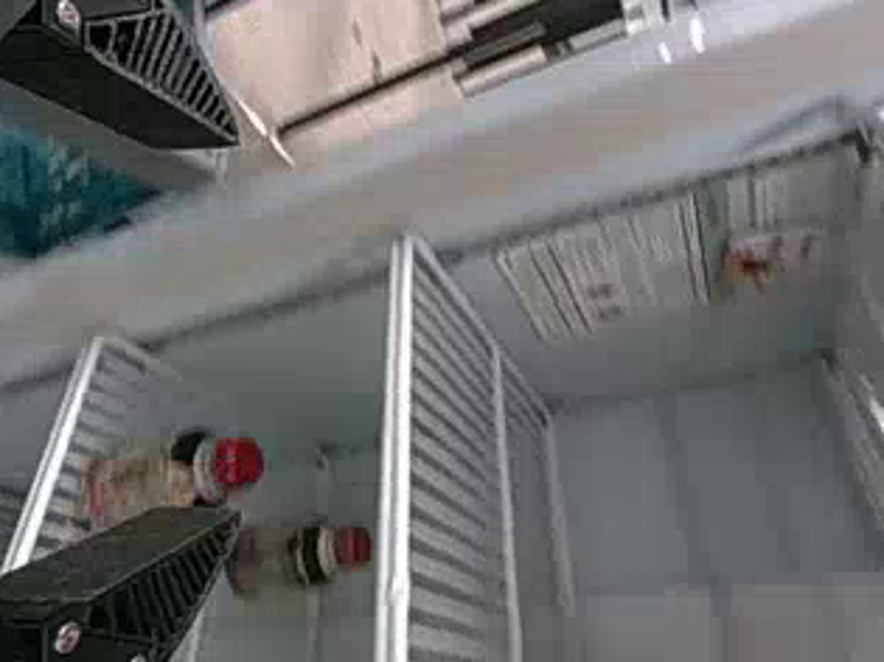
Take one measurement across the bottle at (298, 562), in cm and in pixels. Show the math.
True size ≈ 4.6 cm
Edge pixels: (298, 528), (298, 584)
Size in the image = 584 − 528 = 56 px
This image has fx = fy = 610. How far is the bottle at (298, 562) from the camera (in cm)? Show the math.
Distance = focal length × true size / size in the image = 610 × 4.6 / 56 = 50.1 cm
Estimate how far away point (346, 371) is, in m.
0.580
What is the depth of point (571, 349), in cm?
55.8
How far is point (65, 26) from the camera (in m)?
0.114
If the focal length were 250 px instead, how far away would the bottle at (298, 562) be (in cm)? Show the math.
Distance = focal length × true size / size in the image = 250 × 4.6 / 56 = 20.5 cm
